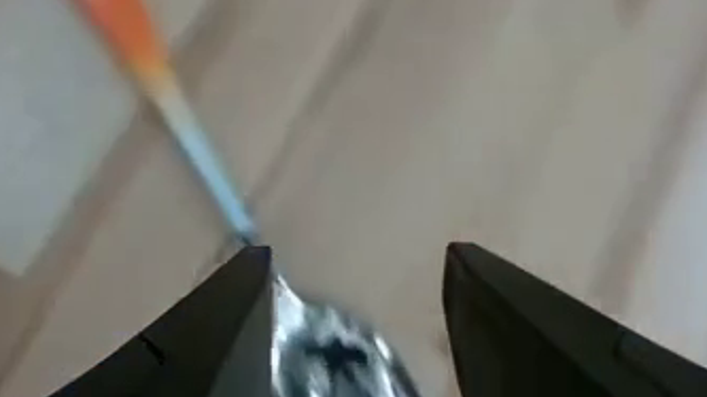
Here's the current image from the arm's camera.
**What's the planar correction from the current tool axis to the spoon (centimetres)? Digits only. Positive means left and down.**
+0.0, +8.8

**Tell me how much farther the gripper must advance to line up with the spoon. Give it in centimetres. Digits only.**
8.6

